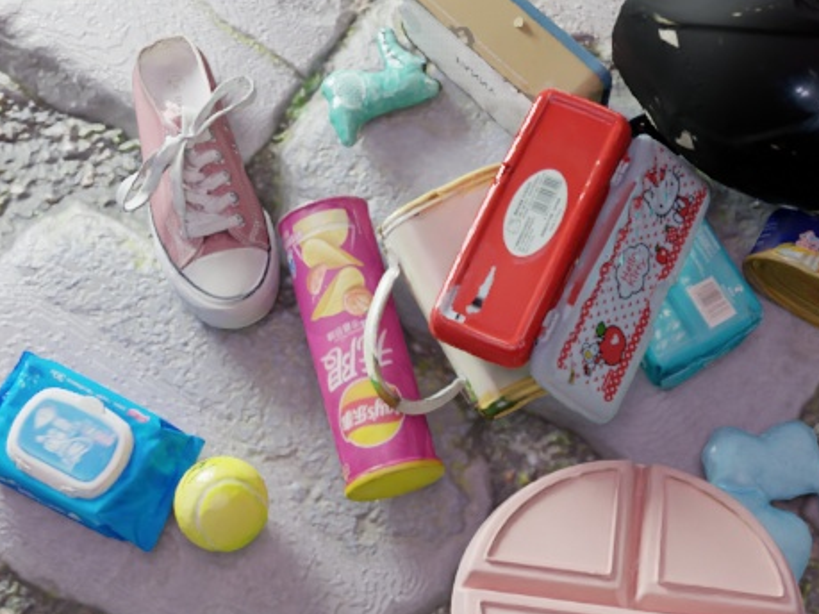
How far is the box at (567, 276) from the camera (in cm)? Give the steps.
Edge pixels: (618, 112), (497, 365)
True size parallel to the image plane ≈ 19.3 cm
Size in pixels = √((618 - 497)² + (365 - 112)²) = 280 px
Focal length ≈ 1640 px
Depth = focal length × true size / size in pixels = 1640 × 19.3 / 280 = 113.0 cm
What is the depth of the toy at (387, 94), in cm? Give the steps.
Edge pixels: (329, 117), (426, 59)
True size parallel to the image plane ≈ 8.7 cm
Size in pixels = √((426 - 329)² + (117 - 59)²) = 113 px
Depth = focal length × true size / size in pixels = 1640 × 8.7 / 113 = 126.3 cm
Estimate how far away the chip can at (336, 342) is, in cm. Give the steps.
Edge pixels: (313, 201), (400, 495)
True size parallel to the image plane ≈ 21.8 cm
Size in pixels = √((400 - 313)² + (495 - 201)²) = 307 px
Depth = focal length × true size / size in pixels = 1640 × 21.8 / 307 = 116.5 cm
